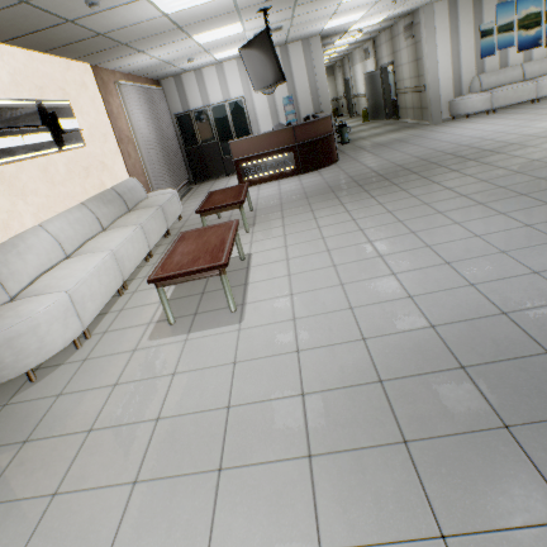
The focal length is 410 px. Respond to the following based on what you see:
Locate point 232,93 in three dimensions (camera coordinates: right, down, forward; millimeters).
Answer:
(-1318, -5615, 12440)

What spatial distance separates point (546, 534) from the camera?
1.64 metres

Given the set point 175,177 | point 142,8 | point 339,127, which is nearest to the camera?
point 142,8

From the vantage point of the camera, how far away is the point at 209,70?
1218 centimetres

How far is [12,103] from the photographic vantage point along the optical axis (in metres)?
4.83

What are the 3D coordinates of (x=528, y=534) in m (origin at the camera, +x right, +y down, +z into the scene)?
(0.98, 1.01, 1.65)

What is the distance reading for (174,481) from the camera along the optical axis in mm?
2226

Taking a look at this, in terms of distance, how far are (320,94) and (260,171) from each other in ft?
13.9

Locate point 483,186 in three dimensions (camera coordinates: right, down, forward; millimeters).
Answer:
(2929, -1226, 5874)

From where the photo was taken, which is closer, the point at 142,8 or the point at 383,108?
the point at 142,8

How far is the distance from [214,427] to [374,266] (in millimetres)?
2417

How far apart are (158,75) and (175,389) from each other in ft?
35.1

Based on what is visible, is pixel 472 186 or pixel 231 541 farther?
pixel 472 186

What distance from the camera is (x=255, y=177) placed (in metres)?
10.1

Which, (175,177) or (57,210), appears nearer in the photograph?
(57,210)

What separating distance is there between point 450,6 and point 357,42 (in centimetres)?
590

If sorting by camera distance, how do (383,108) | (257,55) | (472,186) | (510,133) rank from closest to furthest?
(472,186) → (257,55) → (510,133) → (383,108)

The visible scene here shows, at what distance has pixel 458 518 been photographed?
1.76m

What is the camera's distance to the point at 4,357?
3300mm

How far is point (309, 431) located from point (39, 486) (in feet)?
5.44

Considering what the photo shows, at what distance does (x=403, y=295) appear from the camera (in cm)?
356

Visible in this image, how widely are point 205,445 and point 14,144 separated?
437 cm

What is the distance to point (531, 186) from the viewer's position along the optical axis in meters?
5.41
